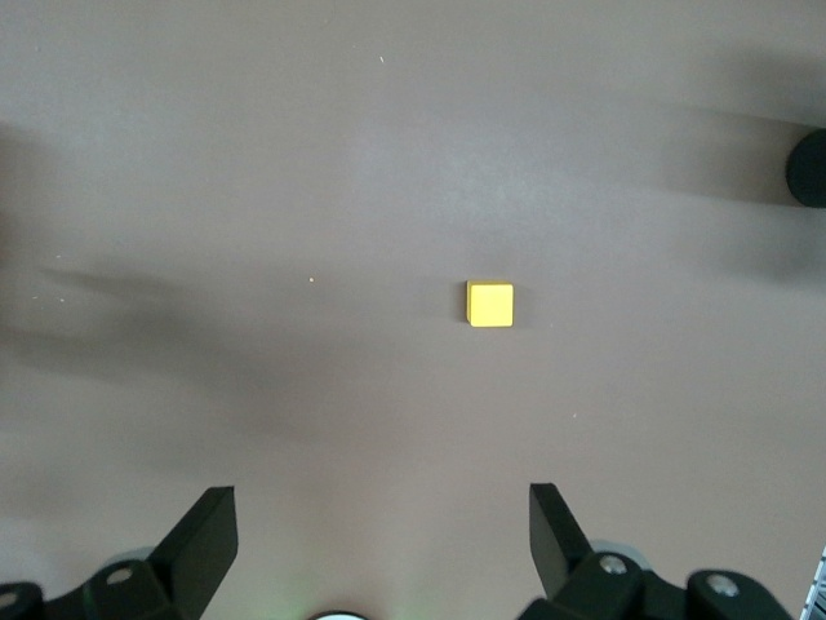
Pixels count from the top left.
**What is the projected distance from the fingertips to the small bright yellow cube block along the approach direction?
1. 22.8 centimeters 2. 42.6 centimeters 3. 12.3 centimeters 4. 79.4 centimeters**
2. 42.6 centimeters

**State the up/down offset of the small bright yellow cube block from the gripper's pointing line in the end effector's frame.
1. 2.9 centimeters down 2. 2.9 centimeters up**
2. 2.9 centimeters up

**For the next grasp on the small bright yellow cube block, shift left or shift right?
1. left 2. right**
2. right

